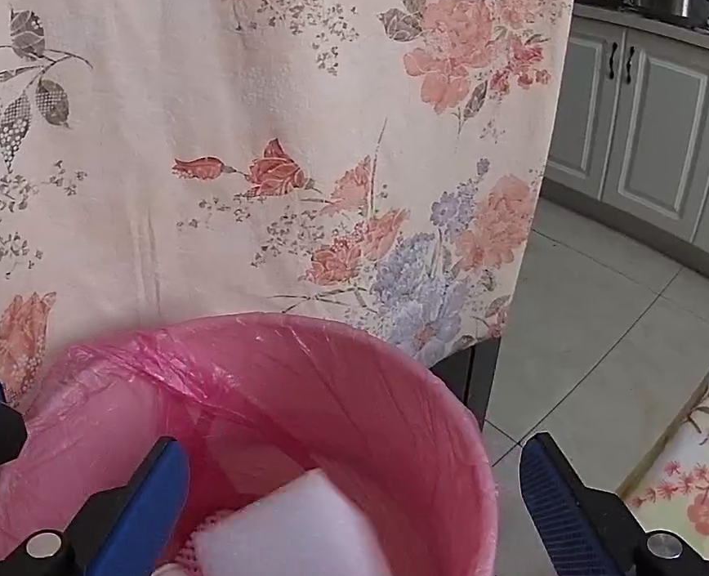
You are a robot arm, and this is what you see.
- Out of the surface at x=411, y=147 and the flowered cloth at x=156, y=45, which one is the farther away?
- The surface at x=411, y=147.
- Tell me: the bin at x=450, y=453 or the surface at x=491, y=237, which is nearer the camera?
- The bin at x=450, y=453.
- Let me know the depth of the surface at x=565, y=117.
- 164.5 centimeters.
- Could you figure out which of the surface at x=86, y=9 and the surface at x=683, y=363 is farther away?
- The surface at x=683, y=363.
- Now find how far the bin at x=450, y=453 is from the flowered cloth at x=156, y=45.
- 28.2 centimeters.
